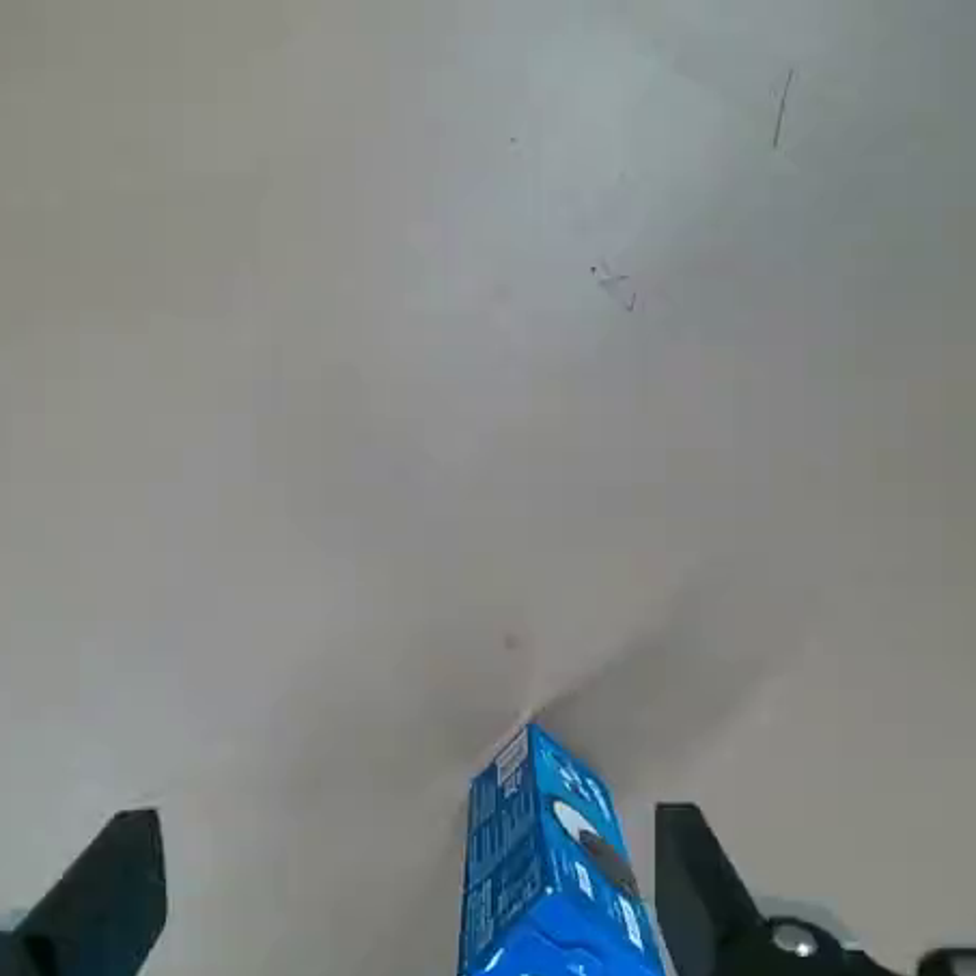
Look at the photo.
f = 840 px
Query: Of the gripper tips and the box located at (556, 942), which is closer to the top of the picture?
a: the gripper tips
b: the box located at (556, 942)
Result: a
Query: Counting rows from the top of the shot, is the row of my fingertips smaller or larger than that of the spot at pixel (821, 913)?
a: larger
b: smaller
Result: b
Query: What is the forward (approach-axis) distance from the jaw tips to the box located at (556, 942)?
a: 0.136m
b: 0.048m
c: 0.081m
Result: a
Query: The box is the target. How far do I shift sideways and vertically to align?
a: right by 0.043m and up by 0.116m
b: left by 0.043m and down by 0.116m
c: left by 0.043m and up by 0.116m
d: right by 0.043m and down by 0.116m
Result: d
